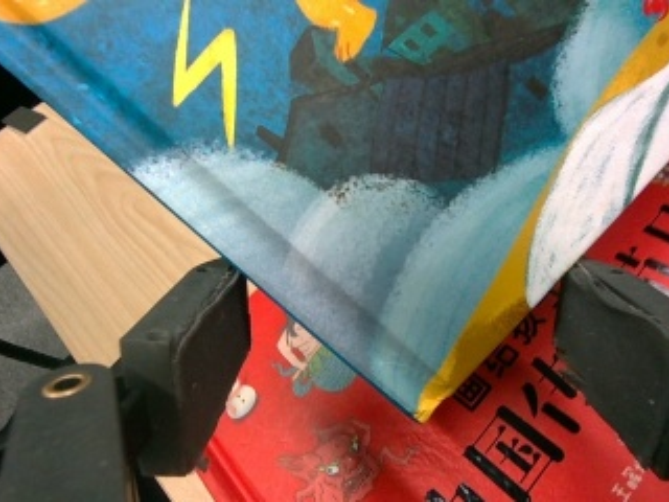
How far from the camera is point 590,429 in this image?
99 millimetres

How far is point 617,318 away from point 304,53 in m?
0.072

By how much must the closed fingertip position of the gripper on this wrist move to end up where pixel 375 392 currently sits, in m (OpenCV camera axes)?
(-0.005, 0.031, 0.008)

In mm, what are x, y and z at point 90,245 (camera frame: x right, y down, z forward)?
(-132, -3, 254)

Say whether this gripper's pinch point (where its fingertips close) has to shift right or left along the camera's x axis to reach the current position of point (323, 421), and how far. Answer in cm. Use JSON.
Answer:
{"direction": "left", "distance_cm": 1.8}

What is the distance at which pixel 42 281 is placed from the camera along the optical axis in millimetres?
249

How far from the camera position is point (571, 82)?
8.1 cm

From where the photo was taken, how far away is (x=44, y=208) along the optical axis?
0.291 m

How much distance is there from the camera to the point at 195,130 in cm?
8.8

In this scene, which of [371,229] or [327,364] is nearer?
[371,229]

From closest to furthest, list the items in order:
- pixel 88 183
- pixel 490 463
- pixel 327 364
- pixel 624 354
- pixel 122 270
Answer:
pixel 624 354 → pixel 490 463 → pixel 327 364 → pixel 122 270 → pixel 88 183

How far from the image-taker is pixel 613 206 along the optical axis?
81 millimetres

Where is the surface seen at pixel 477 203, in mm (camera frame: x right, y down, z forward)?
(27, -9, 83)

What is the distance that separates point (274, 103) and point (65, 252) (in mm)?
221

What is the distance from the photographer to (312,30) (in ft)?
0.279

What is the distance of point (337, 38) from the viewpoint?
3.33 inches

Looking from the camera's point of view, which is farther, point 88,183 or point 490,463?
point 88,183

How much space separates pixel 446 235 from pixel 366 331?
0.023 m

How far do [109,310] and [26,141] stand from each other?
0.718 feet

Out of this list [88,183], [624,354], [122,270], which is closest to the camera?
[624,354]

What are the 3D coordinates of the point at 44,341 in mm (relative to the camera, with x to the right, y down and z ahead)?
(-698, 220, 1135)

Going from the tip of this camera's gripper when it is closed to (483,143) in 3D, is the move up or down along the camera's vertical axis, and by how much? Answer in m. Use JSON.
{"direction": "up", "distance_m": 0.026}

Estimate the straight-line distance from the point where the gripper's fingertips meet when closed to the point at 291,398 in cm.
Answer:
4.6

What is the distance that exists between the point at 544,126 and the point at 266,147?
0.052 meters

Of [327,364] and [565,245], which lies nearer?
[565,245]

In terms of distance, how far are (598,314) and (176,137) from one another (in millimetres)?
84

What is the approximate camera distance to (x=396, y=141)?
0.084 meters
